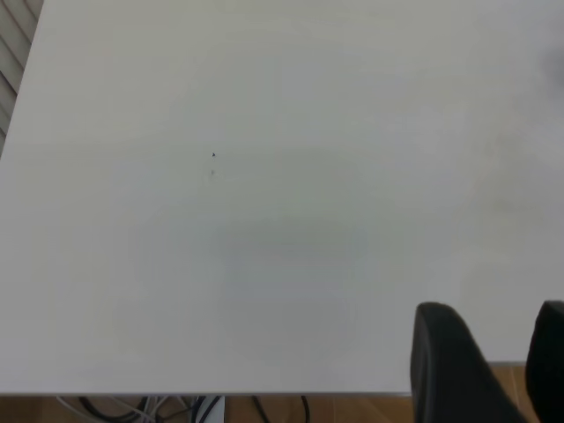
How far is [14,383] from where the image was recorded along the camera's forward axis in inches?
17.94

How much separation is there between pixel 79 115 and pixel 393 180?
1.105ft

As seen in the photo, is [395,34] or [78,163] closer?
[78,163]

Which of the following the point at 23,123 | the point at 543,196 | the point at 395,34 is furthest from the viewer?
the point at 395,34

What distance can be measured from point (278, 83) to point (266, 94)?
0.020m

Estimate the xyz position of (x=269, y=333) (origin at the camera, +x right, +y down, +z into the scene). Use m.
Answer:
(-0.016, 0.101, 0.472)

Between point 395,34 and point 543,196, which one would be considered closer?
point 543,196

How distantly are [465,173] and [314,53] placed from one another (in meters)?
0.218

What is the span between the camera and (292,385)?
452 mm

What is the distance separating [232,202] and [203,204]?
1.12 inches

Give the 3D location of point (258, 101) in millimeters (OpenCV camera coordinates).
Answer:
(-32, -126, 585)

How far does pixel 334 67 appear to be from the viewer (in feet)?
1.985

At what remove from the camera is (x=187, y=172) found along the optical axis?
0.547m

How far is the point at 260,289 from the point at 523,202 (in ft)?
0.875

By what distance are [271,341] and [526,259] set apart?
244 mm

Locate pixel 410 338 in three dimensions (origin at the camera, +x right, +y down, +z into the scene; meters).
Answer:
(0.105, 0.104, 0.466)

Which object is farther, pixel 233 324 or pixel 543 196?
pixel 543 196

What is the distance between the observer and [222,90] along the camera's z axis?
1.944 feet

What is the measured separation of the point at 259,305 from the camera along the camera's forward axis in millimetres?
483

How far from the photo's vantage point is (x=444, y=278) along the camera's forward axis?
492 millimetres

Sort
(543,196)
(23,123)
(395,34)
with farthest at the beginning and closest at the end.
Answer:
(395,34), (23,123), (543,196)

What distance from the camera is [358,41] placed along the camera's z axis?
621 mm

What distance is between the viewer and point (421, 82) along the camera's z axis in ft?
1.946
